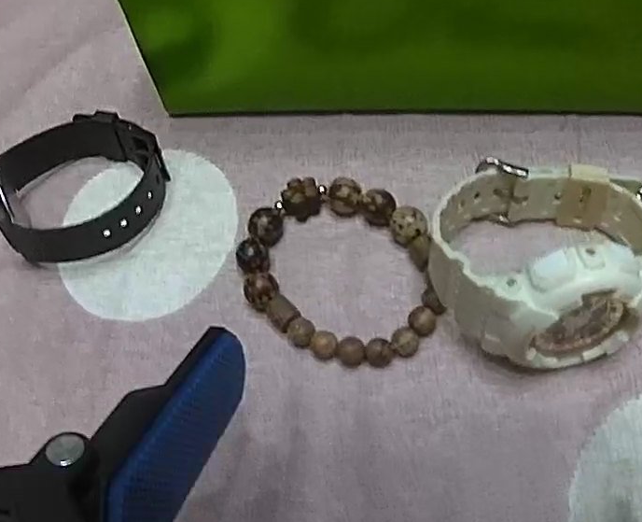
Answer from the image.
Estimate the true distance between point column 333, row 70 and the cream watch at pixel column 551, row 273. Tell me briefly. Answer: Somewhere around 4.1 inches.
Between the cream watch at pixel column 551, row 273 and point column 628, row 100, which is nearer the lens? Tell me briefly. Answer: The cream watch at pixel column 551, row 273 is closer.
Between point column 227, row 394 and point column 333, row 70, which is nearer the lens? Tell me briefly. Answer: Point column 227, row 394 is nearer the lens.
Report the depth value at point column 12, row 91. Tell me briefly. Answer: I'd estimate 9.7 inches.
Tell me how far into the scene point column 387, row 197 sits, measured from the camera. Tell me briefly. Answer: It's about 7.1 inches away.
